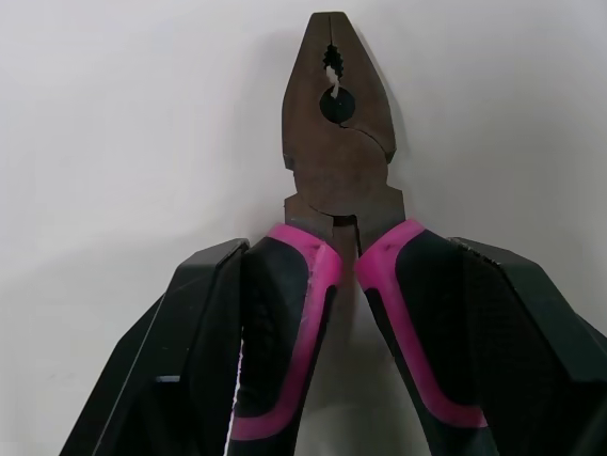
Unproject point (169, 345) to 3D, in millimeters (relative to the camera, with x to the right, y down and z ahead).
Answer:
(-20, 17, 62)

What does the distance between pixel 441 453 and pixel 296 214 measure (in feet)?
0.185

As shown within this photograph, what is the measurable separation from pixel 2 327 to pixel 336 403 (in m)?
0.087

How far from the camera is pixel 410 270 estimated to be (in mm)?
87

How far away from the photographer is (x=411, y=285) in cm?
8.6

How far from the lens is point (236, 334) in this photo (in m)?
0.082

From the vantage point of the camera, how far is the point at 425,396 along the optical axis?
81 millimetres

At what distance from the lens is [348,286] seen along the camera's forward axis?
0.099 metres

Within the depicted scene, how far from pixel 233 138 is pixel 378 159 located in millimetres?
39

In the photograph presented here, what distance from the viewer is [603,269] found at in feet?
0.325

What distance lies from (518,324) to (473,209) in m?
0.043

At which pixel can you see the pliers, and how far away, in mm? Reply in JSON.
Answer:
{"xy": [336, 168], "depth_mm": 100}

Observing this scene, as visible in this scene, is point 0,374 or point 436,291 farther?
point 0,374

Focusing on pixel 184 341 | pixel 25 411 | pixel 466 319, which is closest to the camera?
pixel 184 341

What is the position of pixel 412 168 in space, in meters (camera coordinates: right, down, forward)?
(0.028, -0.015, 0.106)

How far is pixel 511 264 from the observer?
0.072 meters

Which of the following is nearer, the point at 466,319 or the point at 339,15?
the point at 466,319

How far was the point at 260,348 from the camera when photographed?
0.278 feet
